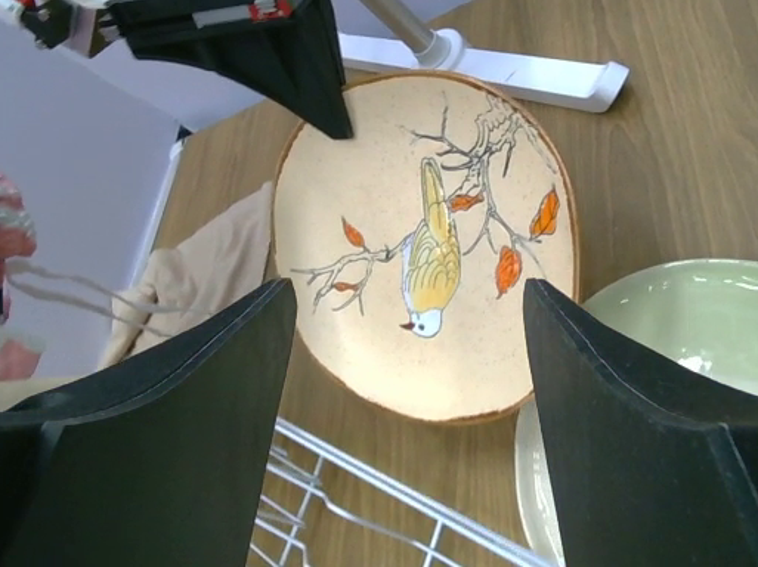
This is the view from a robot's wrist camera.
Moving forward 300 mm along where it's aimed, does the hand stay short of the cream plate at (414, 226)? No
